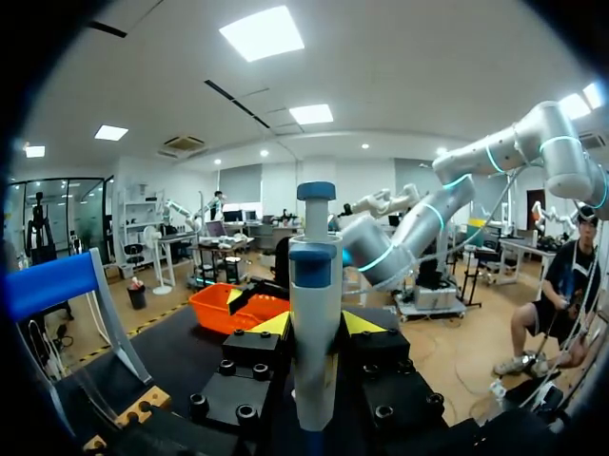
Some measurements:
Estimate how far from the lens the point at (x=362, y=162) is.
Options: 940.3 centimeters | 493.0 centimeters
493.0 centimeters
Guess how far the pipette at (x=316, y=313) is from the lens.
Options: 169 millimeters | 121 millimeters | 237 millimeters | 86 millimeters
86 millimeters
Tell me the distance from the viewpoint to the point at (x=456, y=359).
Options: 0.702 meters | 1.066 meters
1.066 meters
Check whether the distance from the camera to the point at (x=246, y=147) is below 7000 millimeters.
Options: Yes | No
Yes
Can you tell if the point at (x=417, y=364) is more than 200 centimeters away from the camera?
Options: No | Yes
No
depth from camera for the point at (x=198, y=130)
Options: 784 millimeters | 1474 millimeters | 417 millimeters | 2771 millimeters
2771 millimeters
